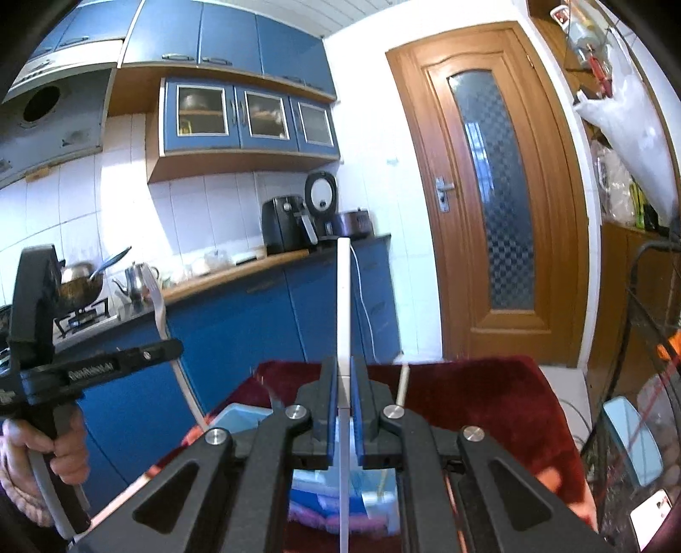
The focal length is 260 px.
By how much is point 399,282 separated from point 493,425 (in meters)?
1.324

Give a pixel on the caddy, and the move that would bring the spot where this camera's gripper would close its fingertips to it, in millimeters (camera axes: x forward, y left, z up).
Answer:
(238, 419), offset (131, 120, -106)

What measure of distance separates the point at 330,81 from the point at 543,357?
2106 mm

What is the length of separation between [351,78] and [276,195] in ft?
3.097

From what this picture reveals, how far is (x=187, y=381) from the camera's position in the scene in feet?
2.154

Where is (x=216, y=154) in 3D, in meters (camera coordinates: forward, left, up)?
(0.916, 0.541, 0.608)

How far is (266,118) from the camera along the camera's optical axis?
1060 mm

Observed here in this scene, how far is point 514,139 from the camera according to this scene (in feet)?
2.895

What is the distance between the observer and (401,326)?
5.429 ft

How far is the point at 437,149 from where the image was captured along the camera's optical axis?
1.131 meters

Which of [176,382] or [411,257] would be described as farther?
[411,257]

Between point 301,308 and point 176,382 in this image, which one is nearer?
point 176,382

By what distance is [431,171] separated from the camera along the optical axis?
1196 millimetres

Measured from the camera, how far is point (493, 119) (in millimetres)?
904

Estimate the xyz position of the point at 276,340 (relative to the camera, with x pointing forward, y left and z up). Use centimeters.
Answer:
(92.4, 23.4, -16.5)

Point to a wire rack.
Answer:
[647,383]

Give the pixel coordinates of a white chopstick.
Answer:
(343,306)

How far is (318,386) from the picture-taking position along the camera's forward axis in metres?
0.097

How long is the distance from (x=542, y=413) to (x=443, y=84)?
1.478 metres
